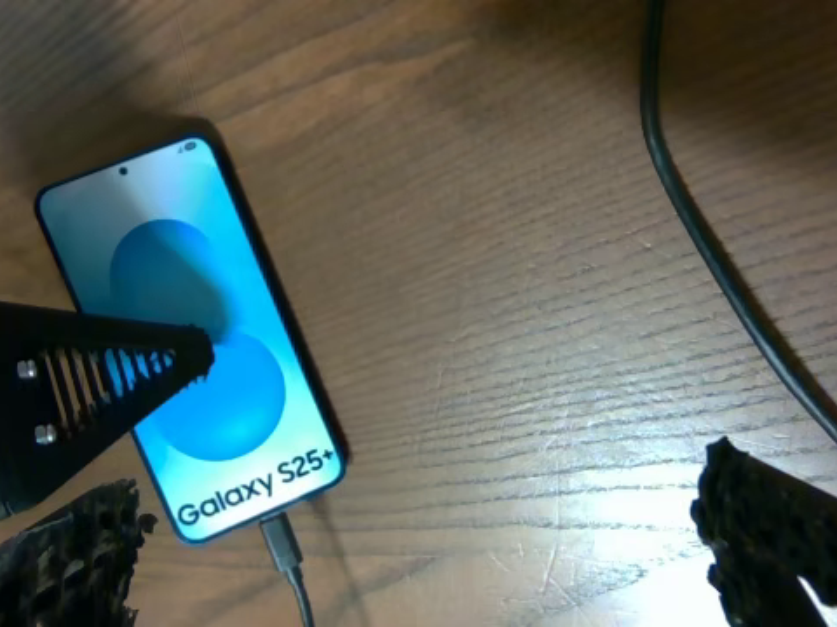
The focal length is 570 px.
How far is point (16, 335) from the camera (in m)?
0.18
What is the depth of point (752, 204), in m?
0.16
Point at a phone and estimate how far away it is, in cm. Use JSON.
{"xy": [145, 220], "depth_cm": 23.6}
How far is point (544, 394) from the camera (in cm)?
20.1
